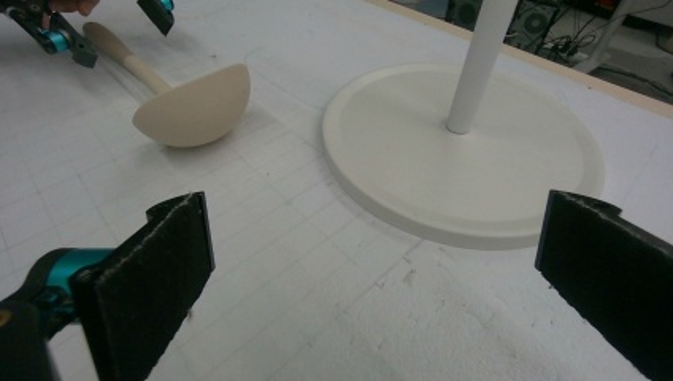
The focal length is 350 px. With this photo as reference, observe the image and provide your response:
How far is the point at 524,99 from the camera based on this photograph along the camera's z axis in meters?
0.298

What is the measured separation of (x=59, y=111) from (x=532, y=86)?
0.418 meters

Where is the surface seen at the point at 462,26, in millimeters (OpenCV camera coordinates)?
(565, -732, 1532)

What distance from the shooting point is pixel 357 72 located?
1.135 ft

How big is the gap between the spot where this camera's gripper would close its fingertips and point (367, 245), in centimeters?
9.6

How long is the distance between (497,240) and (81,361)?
0.723ft

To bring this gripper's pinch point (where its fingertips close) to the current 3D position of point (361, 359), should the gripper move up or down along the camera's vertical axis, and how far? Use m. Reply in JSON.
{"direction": "down", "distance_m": 0.072}

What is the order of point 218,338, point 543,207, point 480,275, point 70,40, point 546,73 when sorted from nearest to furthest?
point 218,338 → point 480,275 → point 543,207 → point 70,40 → point 546,73

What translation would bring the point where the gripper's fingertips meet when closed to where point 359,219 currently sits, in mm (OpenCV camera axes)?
(6, 12, 105)

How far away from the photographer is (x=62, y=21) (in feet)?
0.933

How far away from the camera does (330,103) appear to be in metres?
0.286

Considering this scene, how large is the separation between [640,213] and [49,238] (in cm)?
37.1

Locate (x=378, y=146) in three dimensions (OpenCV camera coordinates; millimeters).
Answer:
(31, -31, 251)

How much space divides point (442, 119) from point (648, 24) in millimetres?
2780

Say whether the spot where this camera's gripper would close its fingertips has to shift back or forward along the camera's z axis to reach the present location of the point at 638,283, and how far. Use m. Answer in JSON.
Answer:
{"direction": "back", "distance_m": 0.049}

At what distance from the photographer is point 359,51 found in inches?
14.86

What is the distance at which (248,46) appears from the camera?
0.382 m

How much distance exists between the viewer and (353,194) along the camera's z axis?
0.227 metres

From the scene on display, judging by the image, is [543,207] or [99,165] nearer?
[543,207]

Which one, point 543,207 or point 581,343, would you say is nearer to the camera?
point 581,343

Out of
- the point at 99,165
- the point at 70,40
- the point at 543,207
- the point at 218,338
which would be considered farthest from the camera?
the point at 70,40

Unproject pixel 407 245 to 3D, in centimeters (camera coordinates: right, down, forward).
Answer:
(4.2, 3.3, 20.5)

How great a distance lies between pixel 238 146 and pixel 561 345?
234mm

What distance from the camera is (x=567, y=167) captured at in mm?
239

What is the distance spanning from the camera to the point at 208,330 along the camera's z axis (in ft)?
0.551

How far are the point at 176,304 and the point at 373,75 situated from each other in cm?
28.7

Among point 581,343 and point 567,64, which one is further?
point 567,64
